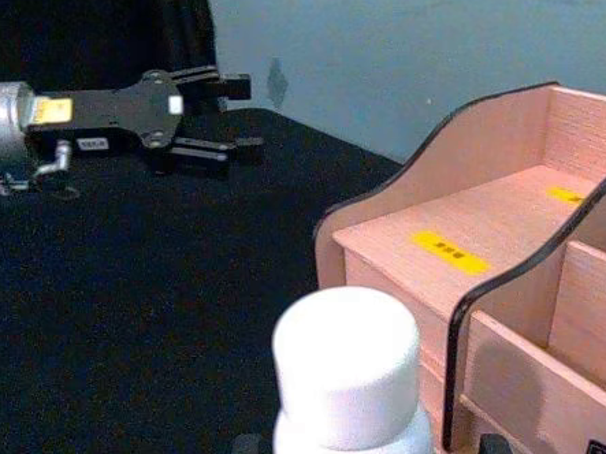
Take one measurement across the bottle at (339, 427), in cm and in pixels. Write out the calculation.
True size ≈ 4.4 cm
Endpoints: (274, 430), (430, 425)
Apparent size = √((430 - 274)² + (430 - 425)²) = 156 px
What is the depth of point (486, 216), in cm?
31.4
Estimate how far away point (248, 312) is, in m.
0.39
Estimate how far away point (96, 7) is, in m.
0.84
